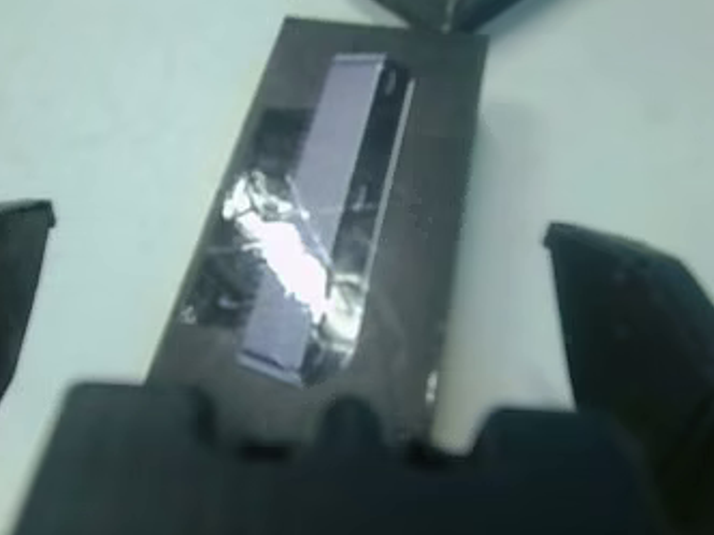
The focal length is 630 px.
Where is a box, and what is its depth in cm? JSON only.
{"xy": [315, 297], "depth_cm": 12.3}
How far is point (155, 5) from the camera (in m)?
0.213
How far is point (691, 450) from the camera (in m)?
0.073
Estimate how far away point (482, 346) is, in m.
0.142
